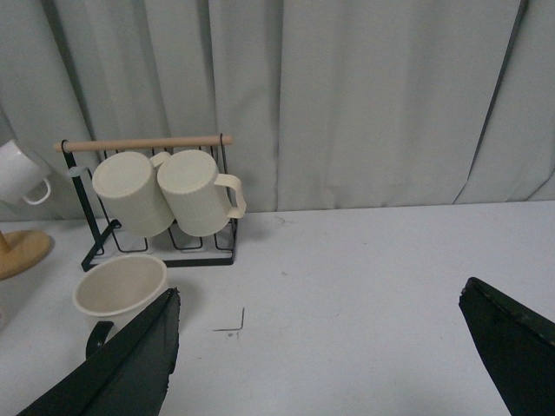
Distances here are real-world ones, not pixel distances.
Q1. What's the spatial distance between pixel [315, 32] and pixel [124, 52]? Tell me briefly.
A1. From pixel [315, 32] to pixel [124, 52] it is 26 centimetres.

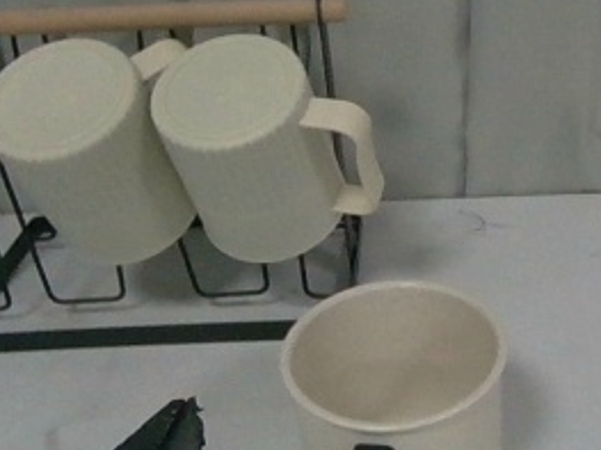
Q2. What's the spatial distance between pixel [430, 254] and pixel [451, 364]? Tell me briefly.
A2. From pixel [430, 254] to pixel [451, 364] it is 16 centimetres.

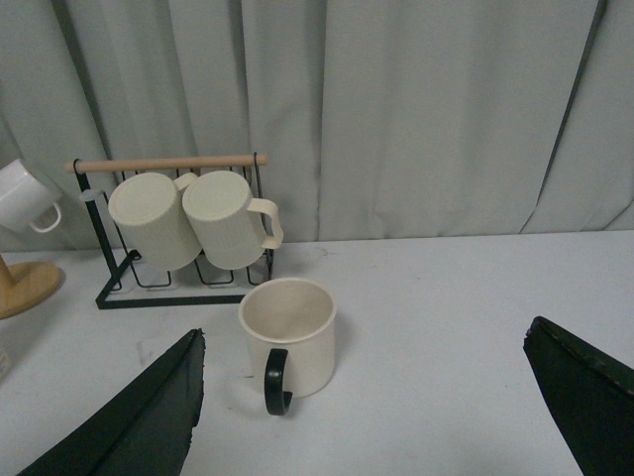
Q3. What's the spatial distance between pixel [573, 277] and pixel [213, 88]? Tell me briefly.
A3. From pixel [573, 277] to pixel [213, 88] it is 54 centimetres.

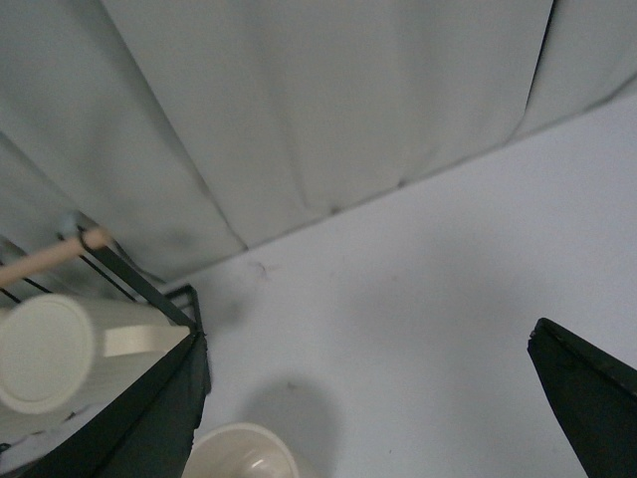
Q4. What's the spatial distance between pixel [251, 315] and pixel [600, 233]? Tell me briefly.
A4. From pixel [251, 315] to pixel [600, 233] it is 36 centimetres.

